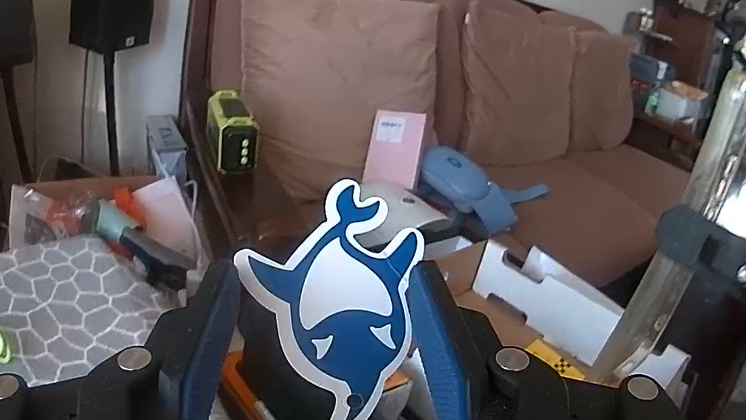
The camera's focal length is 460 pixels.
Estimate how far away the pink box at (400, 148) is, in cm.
101.7
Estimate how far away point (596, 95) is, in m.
1.55
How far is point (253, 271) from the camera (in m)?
0.13
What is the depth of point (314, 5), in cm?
102.1
